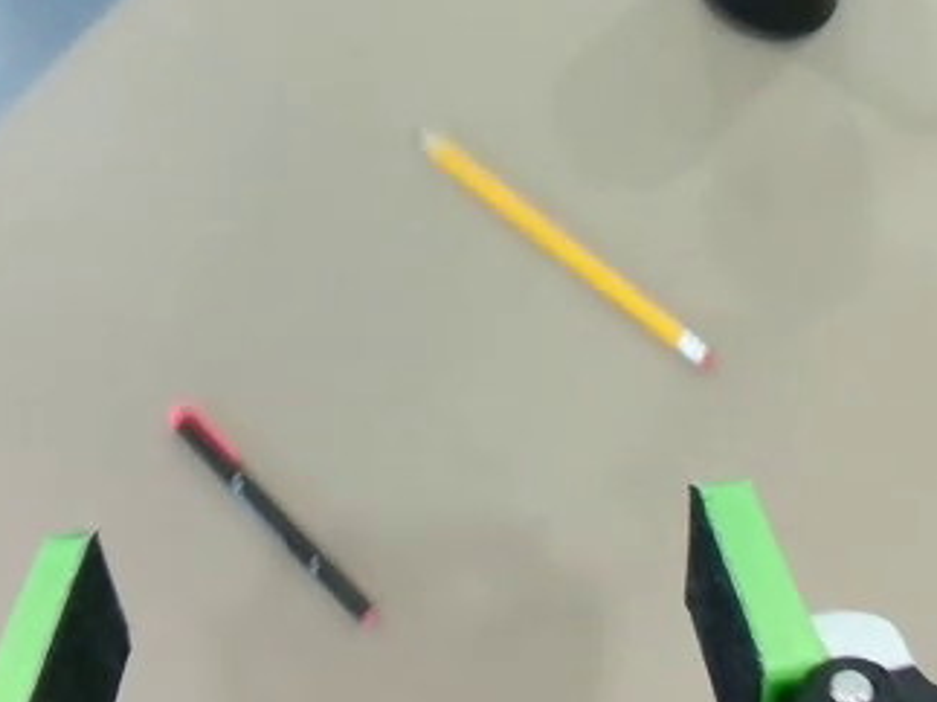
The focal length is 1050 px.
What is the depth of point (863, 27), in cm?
52.9
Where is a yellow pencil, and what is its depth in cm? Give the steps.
Location: (442, 149)
Opposite edges: (421, 135), (710, 363)
Span in the image = √((710 − 421)² + (363 − 135)²) = 368 px
Real span ≈ 18.2 cm
Distance = focal length × real span ÷ span in the image = 1050 × 18.2 ÷ 368 = 51.9 cm
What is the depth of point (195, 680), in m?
0.455
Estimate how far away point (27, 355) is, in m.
0.517
